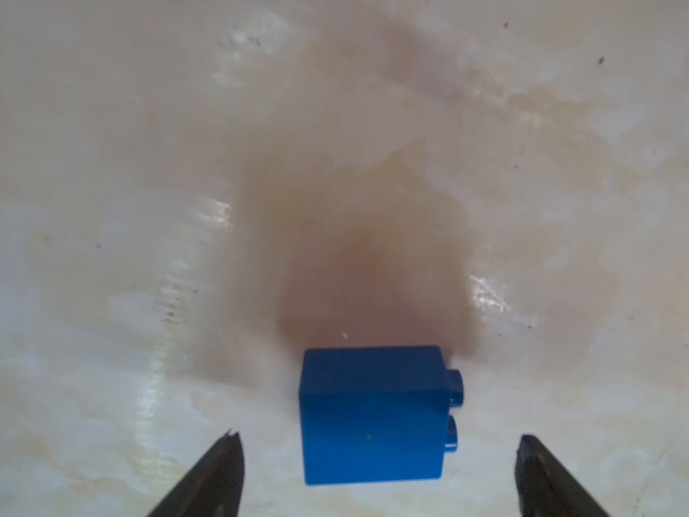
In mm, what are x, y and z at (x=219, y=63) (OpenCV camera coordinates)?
(-26, -38, 81)

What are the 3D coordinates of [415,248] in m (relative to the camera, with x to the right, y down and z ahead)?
(0.018, -0.003, 0.099)

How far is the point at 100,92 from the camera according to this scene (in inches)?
3.33

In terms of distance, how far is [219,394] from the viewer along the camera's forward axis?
12.0 centimetres

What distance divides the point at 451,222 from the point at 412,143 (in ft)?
0.071

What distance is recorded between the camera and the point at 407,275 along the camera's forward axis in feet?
0.336

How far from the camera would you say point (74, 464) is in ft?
0.434

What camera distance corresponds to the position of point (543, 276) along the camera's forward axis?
102mm

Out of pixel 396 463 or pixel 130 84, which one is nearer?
pixel 130 84

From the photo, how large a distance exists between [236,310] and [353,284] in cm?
3.2

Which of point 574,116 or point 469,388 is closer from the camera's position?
point 574,116

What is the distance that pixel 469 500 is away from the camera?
14.1cm

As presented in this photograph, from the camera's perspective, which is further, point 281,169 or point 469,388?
point 469,388

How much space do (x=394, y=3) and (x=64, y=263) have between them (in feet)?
0.315

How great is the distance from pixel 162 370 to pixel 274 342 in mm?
32

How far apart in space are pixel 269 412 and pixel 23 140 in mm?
88

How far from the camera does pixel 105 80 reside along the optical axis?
8.3 centimetres

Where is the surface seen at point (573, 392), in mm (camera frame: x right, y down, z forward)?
(72, 39, 120)

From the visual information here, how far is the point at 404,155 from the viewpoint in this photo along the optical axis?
89mm

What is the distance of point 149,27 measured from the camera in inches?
3.10

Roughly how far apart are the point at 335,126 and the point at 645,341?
0.108 meters
